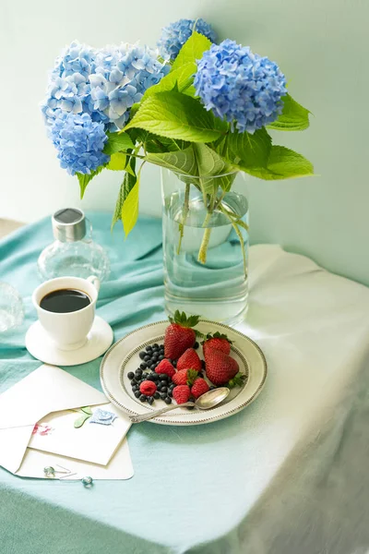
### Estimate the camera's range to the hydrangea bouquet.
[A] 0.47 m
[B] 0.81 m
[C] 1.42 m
[C]

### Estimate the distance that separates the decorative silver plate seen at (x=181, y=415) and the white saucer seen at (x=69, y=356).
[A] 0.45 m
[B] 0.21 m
[B]

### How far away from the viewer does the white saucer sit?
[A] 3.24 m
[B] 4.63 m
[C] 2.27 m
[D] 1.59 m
[D]

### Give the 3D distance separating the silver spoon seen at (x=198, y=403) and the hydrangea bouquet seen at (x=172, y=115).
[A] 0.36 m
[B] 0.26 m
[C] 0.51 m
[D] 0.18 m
[A]

